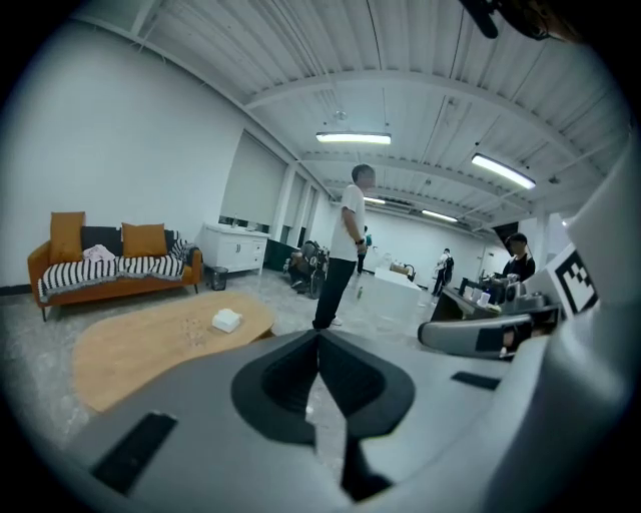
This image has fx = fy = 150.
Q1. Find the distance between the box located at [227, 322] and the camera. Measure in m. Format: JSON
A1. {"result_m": 0.58}

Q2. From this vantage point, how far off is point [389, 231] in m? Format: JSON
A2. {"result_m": 5.02}

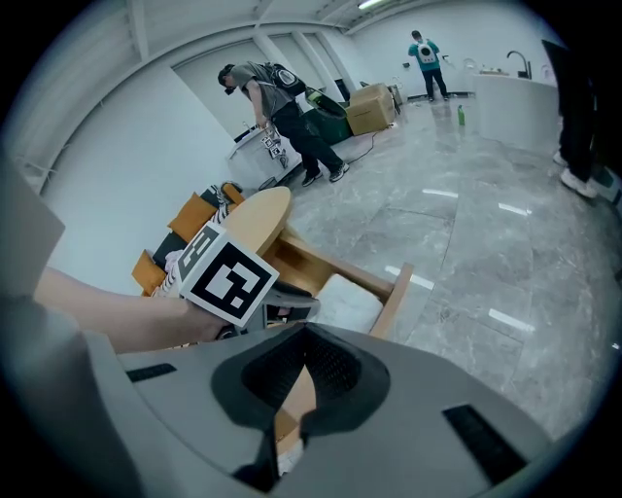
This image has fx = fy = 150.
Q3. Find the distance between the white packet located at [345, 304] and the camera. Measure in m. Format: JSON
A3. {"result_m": 0.22}

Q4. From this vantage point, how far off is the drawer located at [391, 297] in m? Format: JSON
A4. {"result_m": 0.18}

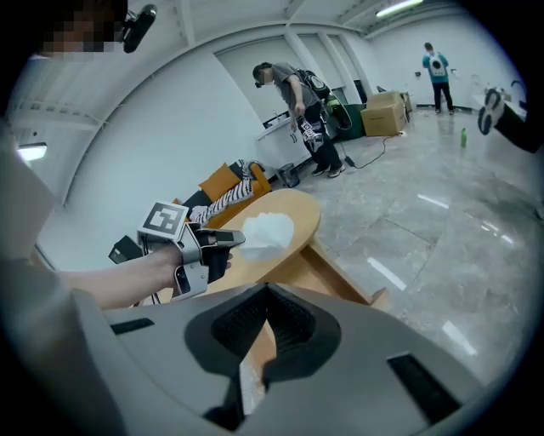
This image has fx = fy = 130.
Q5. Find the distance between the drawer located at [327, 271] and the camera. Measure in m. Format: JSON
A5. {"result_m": 0.36}

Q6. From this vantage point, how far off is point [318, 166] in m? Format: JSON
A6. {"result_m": 1.54}

